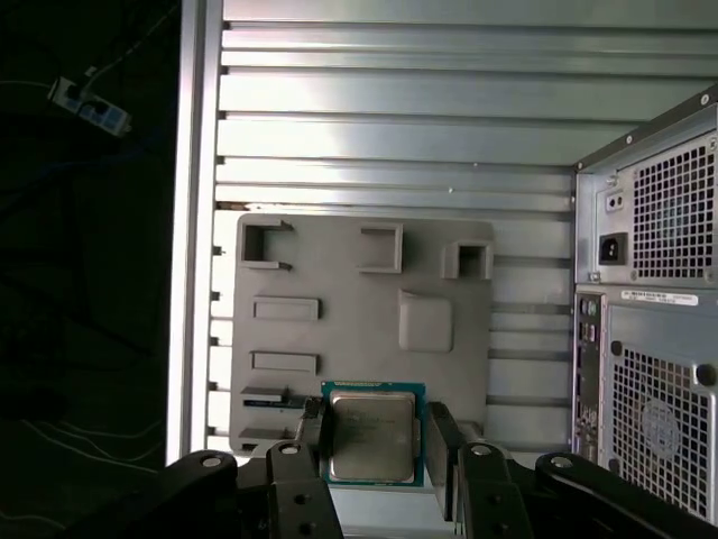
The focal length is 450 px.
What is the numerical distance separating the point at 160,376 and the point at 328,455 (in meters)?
1.235

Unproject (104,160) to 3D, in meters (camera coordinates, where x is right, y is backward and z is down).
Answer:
(-0.709, -1.240, -0.332)

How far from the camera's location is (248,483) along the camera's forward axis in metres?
0.103

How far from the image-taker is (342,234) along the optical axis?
1.238ft

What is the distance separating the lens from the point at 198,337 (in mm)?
391

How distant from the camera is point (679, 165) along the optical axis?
0.259 meters

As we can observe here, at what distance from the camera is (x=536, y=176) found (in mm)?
377

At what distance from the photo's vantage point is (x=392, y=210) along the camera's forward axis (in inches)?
15.11

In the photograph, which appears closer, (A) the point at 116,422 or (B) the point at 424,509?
(B) the point at 424,509

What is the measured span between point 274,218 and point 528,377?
250 mm

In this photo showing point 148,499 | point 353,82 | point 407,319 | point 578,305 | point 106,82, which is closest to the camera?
point 148,499

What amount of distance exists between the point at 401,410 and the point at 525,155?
0.297 meters

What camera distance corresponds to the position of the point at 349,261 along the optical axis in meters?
0.377

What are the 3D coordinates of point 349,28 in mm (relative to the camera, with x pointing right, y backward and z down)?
(-6, -384, -217)

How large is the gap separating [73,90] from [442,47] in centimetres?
127.4

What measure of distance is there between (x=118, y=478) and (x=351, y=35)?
4.420 ft

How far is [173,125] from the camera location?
1.240m

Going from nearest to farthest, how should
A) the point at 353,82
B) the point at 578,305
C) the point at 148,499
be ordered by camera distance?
the point at 148,499 < the point at 578,305 < the point at 353,82

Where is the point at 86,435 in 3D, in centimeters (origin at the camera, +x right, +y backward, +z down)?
(-77.1, -125.6, 44.8)

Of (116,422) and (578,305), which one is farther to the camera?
(116,422)

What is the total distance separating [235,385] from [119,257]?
3.407 ft

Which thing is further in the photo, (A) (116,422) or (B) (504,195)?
(A) (116,422)

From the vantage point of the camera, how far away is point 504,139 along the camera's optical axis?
37.8 cm
